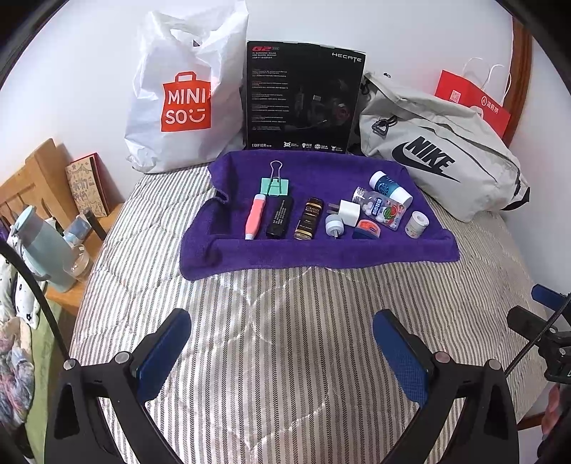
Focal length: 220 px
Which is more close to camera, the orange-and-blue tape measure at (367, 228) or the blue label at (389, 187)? The orange-and-blue tape measure.
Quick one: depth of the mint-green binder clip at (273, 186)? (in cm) Approx. 32.4 centimeters.
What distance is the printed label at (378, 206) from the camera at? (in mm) Approx. 290 millimeters.
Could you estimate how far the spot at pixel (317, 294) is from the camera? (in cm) Approx. 23.9 centimeters.
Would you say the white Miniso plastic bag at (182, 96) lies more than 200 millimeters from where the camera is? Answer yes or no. Yes.
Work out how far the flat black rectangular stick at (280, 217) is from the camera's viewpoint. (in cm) Approx. 28.6 centimeters.
